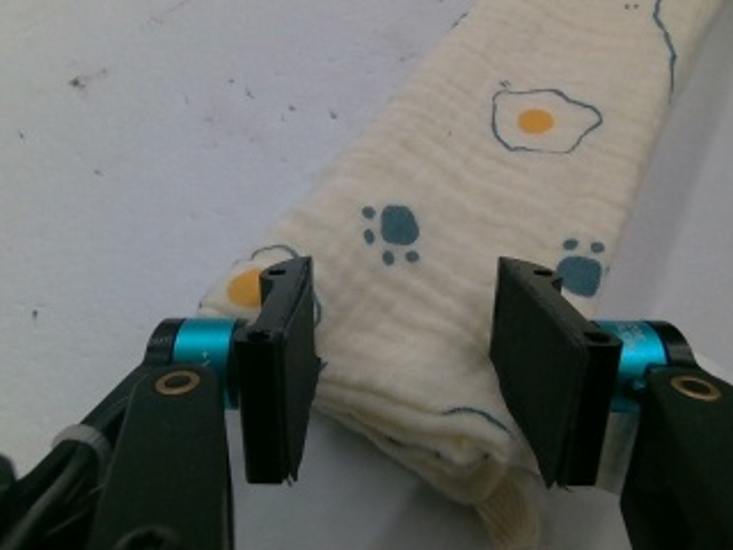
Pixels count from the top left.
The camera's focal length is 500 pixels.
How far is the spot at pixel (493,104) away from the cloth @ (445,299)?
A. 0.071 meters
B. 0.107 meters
A.
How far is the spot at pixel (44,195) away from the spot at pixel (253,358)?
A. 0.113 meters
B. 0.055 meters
A.
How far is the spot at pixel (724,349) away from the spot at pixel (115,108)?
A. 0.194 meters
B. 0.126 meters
A.
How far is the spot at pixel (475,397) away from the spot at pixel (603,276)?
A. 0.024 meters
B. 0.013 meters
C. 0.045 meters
C.
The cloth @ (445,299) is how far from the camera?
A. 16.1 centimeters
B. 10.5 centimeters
B.
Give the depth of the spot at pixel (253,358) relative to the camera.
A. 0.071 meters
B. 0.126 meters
A.
